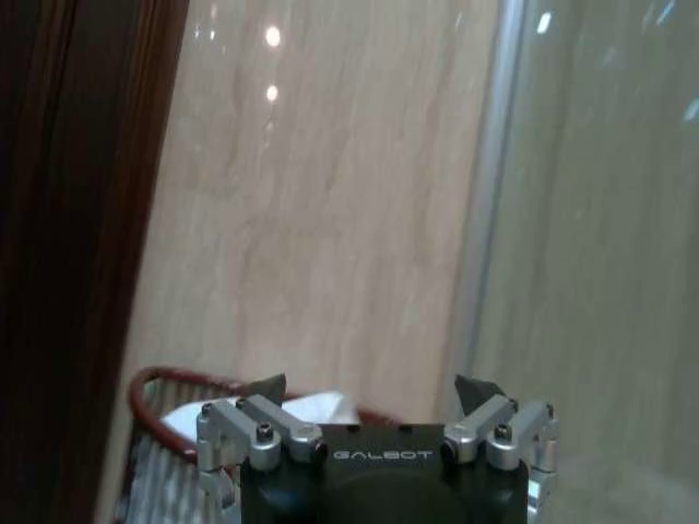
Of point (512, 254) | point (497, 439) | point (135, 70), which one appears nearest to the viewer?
point (497, 439)

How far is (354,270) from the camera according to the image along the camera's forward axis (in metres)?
0.595

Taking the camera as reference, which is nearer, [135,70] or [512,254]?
[135,70]

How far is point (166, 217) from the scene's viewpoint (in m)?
0.520

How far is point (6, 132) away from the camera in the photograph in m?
0.552

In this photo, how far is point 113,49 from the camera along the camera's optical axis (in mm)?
588

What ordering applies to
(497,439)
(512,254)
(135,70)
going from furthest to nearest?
(512,254) > (135,70) > (497,439)

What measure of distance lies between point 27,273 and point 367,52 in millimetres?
613

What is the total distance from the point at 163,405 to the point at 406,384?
1.251ft

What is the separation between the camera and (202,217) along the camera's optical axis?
0.533 meters

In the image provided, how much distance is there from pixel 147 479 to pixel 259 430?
33.0 centimetres

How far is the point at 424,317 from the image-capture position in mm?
627

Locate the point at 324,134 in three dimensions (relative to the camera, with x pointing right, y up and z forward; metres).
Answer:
(-0.048, 0.162, 0.582)

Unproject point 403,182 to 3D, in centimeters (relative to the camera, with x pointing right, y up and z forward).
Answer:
(8.5, 10.9, 61.9)

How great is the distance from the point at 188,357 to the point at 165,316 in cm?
5.7

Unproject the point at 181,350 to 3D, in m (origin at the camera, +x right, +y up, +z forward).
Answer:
(-0.257, -0.095, 0.525)

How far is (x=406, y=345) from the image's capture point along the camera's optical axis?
0.617 meters

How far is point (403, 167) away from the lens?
619mm

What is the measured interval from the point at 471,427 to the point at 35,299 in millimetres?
702

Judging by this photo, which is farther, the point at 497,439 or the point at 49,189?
the point at 49,189

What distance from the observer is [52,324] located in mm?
570

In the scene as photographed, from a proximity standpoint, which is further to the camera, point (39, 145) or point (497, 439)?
point (39, 145)

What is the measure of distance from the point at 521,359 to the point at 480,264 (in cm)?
14.4
